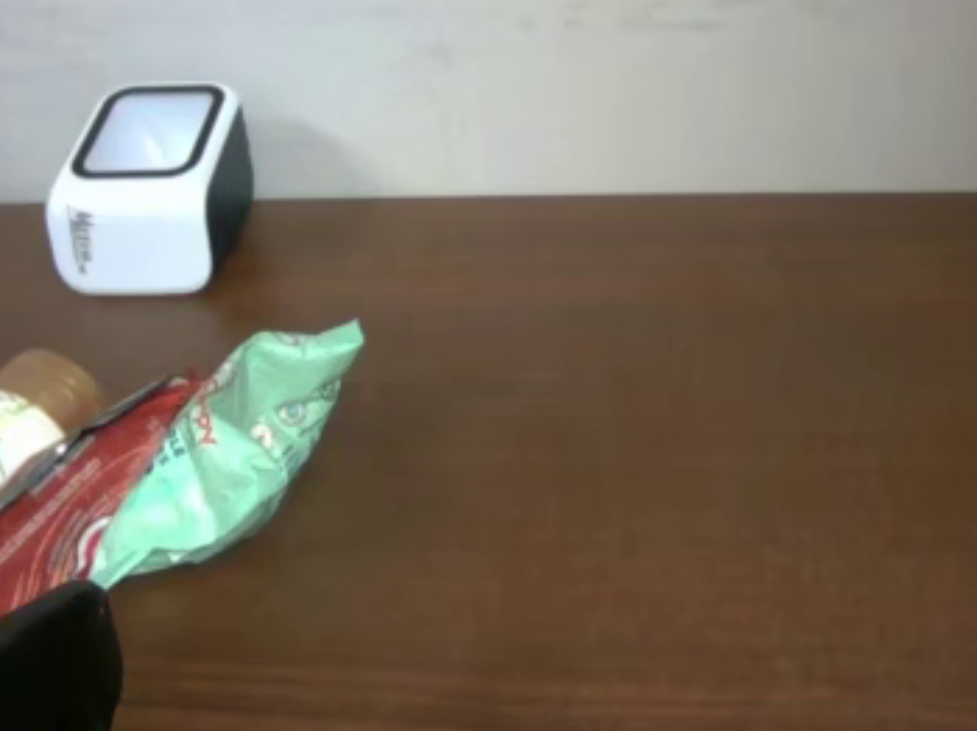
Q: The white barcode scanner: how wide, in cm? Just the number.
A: 11.4
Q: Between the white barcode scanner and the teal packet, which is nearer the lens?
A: teal packet
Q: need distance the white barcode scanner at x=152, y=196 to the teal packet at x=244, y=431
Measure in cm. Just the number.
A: 22.1
